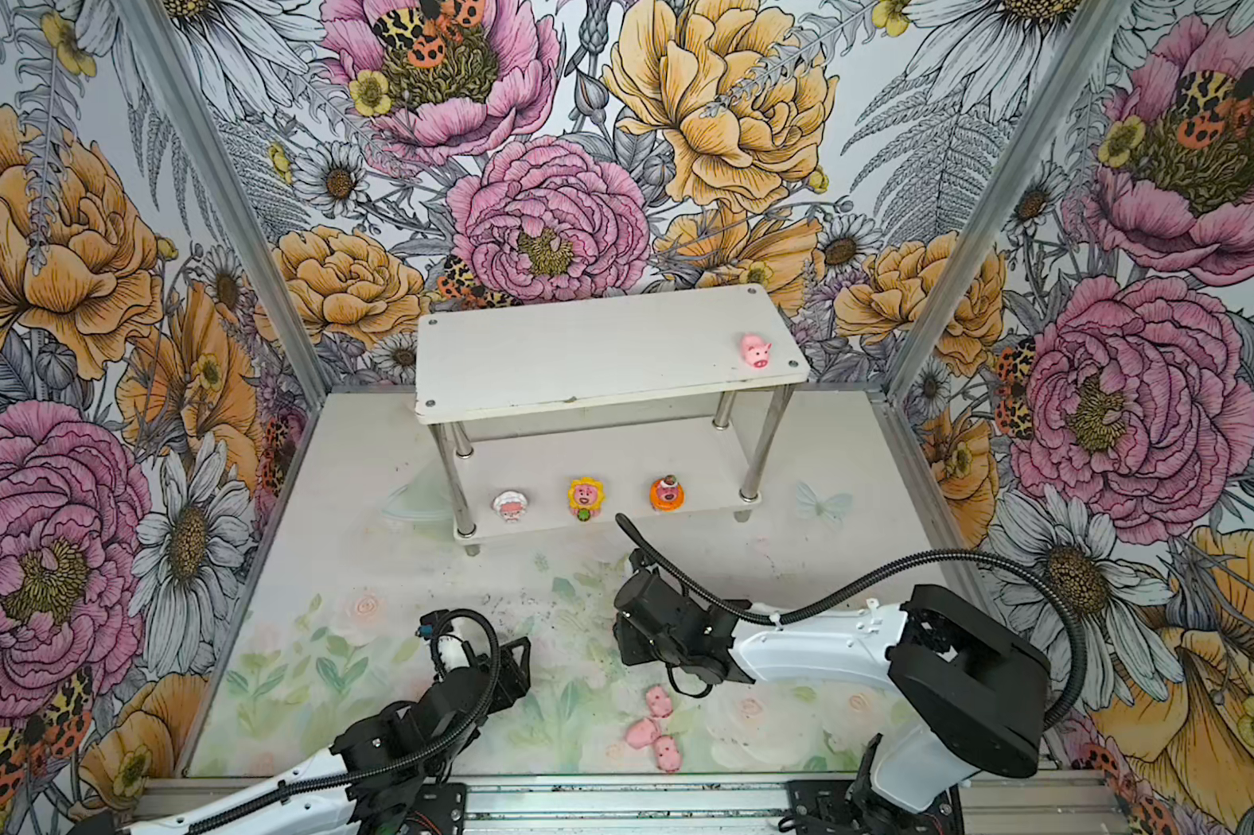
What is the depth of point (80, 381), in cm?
66.8
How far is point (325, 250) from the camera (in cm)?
102.2
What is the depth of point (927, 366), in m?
1.184
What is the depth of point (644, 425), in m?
1.107
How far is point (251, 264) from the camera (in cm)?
99.6
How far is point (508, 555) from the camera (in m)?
0.983
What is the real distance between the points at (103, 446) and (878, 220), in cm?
115.3
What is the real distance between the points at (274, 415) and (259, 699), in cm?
49.1
